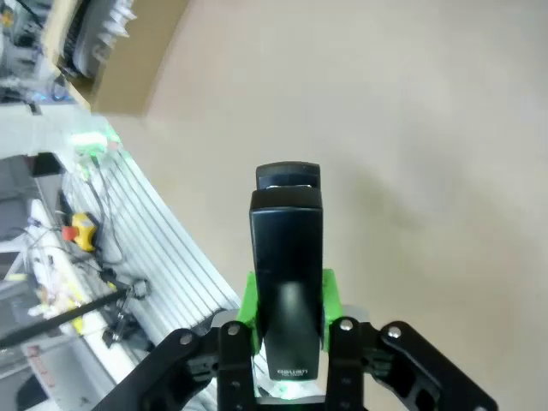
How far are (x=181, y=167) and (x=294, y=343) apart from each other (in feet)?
0.97

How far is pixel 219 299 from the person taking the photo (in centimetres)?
57.8

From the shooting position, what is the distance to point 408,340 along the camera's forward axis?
9.7cm

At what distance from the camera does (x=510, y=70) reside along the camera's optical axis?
183 mm

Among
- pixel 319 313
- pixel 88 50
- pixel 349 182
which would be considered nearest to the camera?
pixel 319 313

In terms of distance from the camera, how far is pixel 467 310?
9.26 inches

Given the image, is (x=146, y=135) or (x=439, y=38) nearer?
(x=439, y=38)

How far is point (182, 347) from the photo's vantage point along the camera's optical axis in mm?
100

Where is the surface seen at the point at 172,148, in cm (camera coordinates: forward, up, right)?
(37.7, 8.0, -13.1)

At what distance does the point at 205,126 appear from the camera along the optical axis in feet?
1.13

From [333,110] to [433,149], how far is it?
0.315 feet

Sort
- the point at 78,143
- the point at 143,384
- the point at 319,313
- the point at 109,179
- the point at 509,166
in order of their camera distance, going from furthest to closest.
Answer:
the point at 109,179
the point at 78,143
the point at 509,166
the point at 319,313
the point at 143,384

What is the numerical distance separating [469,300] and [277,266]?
0.22 m

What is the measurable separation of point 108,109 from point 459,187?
0.40 metres

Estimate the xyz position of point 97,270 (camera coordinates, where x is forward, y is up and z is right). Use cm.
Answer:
(76.8, -16.8, -50.3)

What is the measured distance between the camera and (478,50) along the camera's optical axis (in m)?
0.19

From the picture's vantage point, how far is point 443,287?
0.24m

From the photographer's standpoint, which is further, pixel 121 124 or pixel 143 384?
pixel 121 124

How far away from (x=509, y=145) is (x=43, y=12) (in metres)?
2.45

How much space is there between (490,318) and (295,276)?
22.8 centimetres

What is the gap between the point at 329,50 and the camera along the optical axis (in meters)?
0.26

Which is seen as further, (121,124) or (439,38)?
(121,124)

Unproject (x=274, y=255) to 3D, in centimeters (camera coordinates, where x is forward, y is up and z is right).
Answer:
(12.0, -1.7, 0.0)
